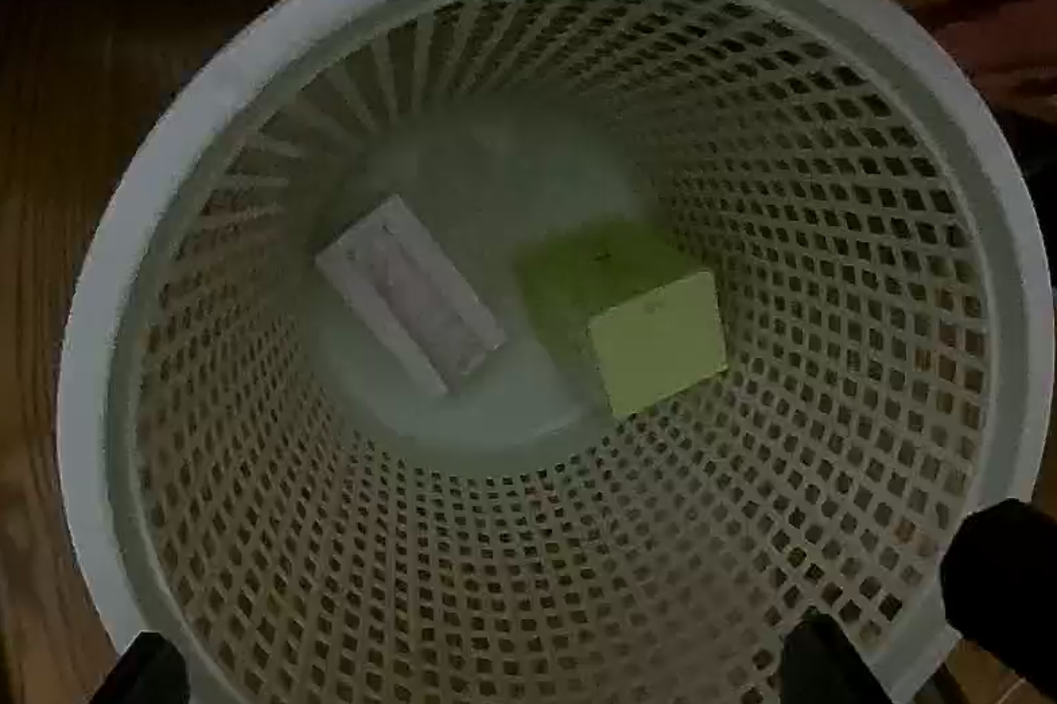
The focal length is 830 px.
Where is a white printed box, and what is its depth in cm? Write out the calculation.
Location: (410, 311)
Opposite edges: (352, 223), (473, 373)
Size in the image = √((473 - 352)² + (373 - 223)²) = 193 px
Real size ≈ 9.0 cm
Distance = focal length · real size / size in the image = 830 · 9.0 / 193 = 38.7 cm
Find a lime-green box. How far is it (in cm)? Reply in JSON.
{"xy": [638, 322], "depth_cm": 31.2}
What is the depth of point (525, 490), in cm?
37.2
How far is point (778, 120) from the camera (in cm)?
21.6
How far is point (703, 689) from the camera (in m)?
0.258
